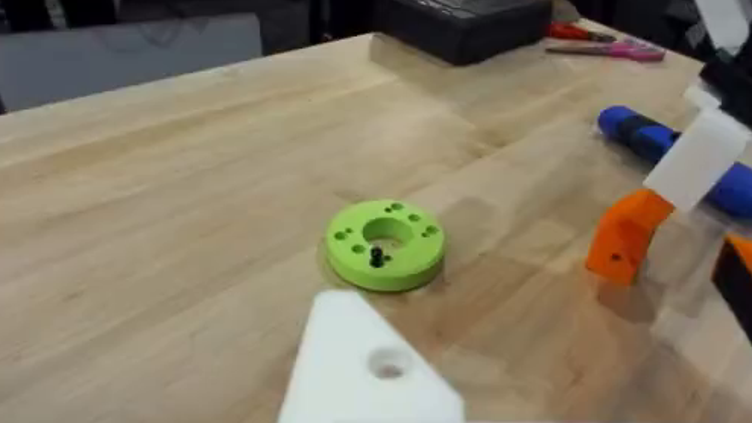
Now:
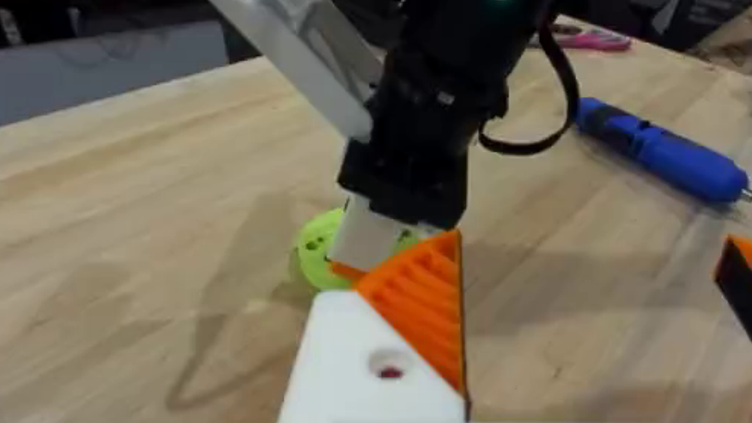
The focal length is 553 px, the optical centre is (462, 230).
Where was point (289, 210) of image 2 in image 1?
[319, 201]
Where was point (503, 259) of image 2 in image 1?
[528, 261]
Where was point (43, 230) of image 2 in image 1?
[82, 206]
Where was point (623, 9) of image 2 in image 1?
[658, 20]
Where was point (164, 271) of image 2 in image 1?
[196, 253]
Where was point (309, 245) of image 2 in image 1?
[337, 235]
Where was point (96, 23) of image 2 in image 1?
[136, 10]
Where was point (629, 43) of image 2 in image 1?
[664, 54]
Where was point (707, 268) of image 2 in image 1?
hidden
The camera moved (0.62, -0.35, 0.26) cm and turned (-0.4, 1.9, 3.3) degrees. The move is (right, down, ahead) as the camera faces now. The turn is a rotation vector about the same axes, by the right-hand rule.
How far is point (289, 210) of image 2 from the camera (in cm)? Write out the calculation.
Match in image 1: (319, 201)
Lens distortion: small
With the camera's turn undone = (319, 201) rotated by (0.4, -1.9, -3.3) degrees = (298, 206)
Disparity in x = 298 − 289 = 9 px, too small to triangulate
Depth by eye ≈ 45.6 cm
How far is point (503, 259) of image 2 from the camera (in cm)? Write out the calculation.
Match in image 1: (528, 261)
Lens distortion: small
With the camera's turn undone = (528, 261) rotated by (0.4, -1.9, -3.3) degrees = (511, 254)
Disparity in x = 511 − 503 = 8 px, too small to triangulate
Depth by eye ≈ 44.0 cm
